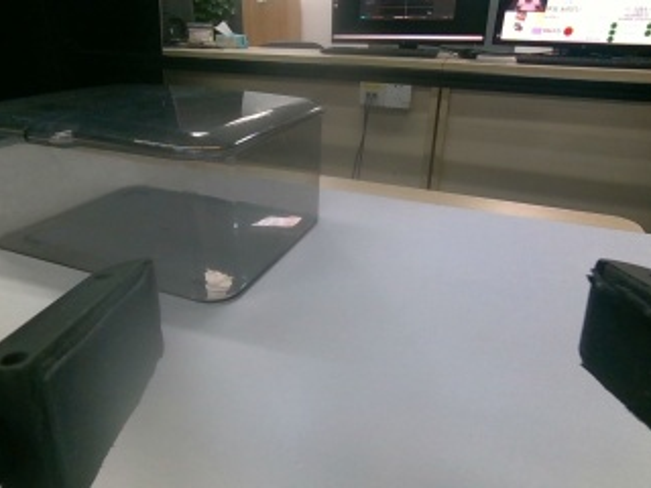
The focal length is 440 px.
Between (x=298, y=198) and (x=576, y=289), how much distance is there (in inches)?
8.20

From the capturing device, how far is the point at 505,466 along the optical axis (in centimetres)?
17.9

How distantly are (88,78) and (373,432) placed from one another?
1581 mm

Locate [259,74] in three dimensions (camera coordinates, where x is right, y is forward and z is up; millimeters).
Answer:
(-237, 1584, 610)

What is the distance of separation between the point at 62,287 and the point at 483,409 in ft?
0.877

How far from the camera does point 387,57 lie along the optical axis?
142.8 cm

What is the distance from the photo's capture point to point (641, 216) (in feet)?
4.567

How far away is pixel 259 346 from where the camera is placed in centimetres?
24.4

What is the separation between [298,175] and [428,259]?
0.386ft

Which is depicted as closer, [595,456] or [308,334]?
[595,456]

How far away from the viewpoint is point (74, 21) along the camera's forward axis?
1362mm

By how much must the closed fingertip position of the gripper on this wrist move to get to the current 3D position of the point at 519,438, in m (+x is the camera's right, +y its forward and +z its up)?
(0.075, 0.078, -0.078)

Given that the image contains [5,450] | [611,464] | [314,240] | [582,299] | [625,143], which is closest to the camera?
[5,450]

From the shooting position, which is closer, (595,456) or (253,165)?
(595,456)

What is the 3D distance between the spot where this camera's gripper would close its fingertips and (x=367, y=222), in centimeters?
28.9

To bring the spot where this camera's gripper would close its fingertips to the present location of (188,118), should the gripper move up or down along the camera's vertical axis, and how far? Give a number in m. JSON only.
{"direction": "up", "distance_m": 0.086}

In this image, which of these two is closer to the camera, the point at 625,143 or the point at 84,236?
the point at 84,236

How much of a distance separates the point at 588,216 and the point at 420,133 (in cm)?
107.1

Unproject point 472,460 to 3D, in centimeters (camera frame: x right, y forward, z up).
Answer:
(6.1, 18.1, -9.0)

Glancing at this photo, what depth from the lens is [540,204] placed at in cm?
148.2

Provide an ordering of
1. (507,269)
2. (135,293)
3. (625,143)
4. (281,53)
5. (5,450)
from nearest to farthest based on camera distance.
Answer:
(5,450) → (135,293) → (507,269) → (625,143) → (281,53)

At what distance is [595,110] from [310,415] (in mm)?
1456

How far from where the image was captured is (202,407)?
0.206 metres

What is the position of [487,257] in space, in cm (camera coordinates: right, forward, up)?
(12.5, 33.9, -1.0)

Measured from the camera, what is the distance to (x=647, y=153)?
131.0 centimetres

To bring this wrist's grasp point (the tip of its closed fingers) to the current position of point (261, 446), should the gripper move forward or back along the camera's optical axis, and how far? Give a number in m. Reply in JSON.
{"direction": "forward", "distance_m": 0.075}

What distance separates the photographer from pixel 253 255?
0.959ft
